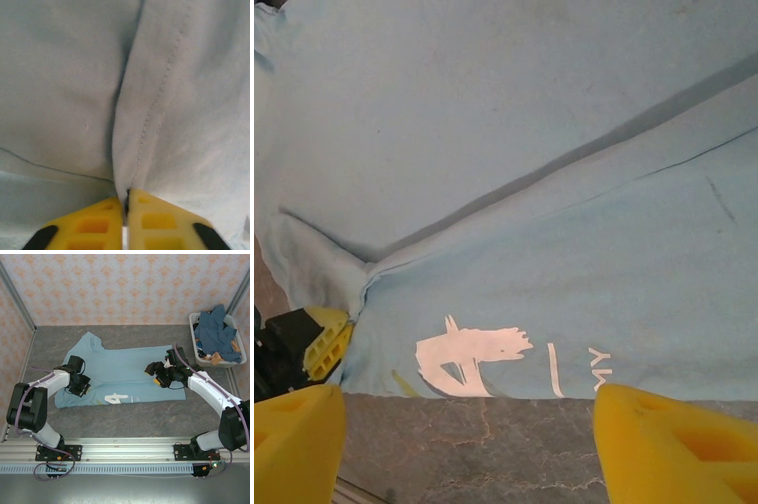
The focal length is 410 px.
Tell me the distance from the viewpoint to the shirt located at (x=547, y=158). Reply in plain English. The picture puts the shirt located at (x=547, y=158) at a depth of 21.4 centimetres.
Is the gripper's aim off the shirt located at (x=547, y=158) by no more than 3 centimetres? No
